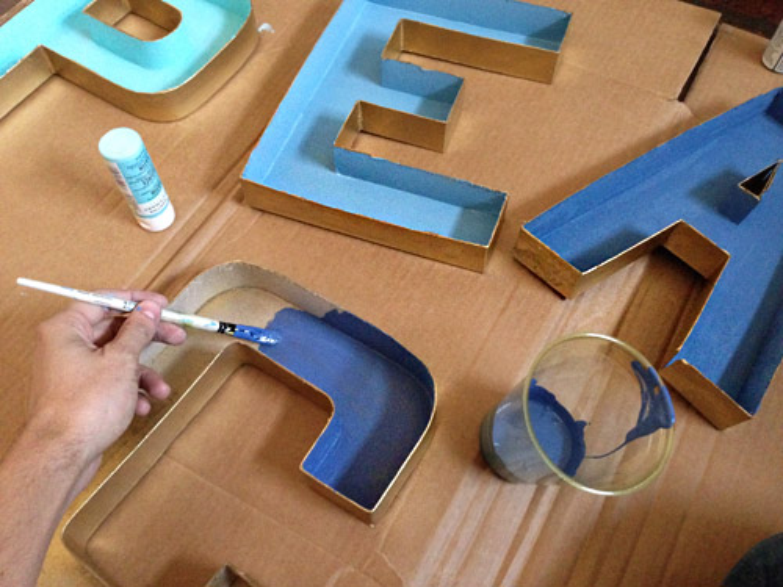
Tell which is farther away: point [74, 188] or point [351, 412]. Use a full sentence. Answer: Of point [74, 188] and point [351, 412], the one sitting further away is point [74, 188].
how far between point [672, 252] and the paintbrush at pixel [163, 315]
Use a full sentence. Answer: Point [672, 252] and the paintbrush at pixel [163, 315] sit about 348 mm from each other.
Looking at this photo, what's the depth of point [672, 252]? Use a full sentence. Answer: The picture puts point [672, 252] at a depth of 607 mm.
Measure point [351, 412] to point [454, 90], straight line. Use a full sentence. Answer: The distance of point [351, 412] from point [454, 90] is about 266 mm.
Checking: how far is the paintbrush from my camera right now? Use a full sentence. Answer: The camera is separated from the paintbrush by 549 mm.
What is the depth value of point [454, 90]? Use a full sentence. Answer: Measured from the camera, point [454, 90] is 662 mm away.
